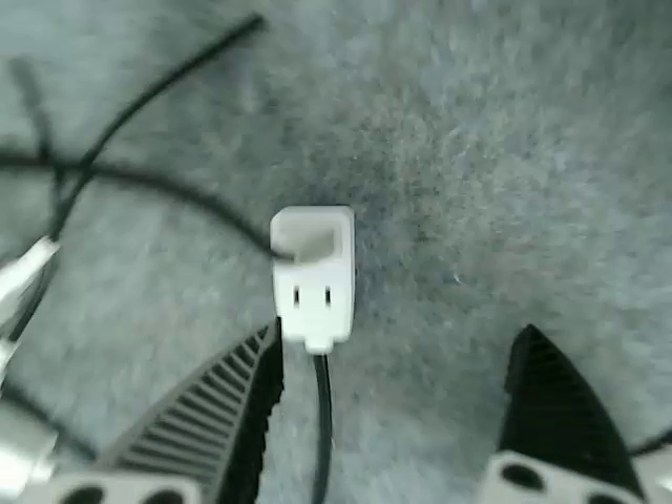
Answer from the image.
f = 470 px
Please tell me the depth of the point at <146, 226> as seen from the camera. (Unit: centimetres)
20.4 centimetres
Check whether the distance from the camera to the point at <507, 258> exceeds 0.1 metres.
yes
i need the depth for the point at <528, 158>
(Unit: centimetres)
17.4 centimetres
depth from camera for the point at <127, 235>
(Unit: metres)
0.207 metres
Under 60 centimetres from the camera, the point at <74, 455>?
yes
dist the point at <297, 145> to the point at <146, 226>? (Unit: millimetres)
75 millimetres
